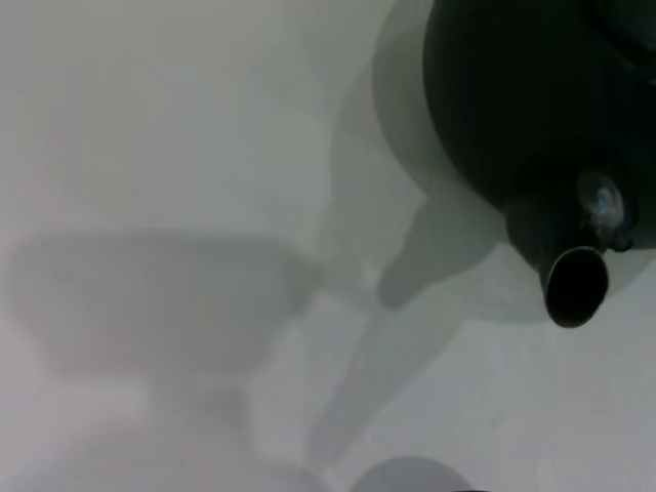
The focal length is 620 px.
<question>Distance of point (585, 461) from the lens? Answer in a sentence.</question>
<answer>The camera is separated from point (585, 461) by 21.1 cm.</answer>
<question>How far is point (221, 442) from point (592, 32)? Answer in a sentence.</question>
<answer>Point (221, 442) and point (592, 32) sit about 16.2 cm from each other.</answer>
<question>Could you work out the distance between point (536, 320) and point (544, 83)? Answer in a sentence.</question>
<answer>A straight line from point (536, 320) to point (544, 83) would be 9.0 cm long.</answer>
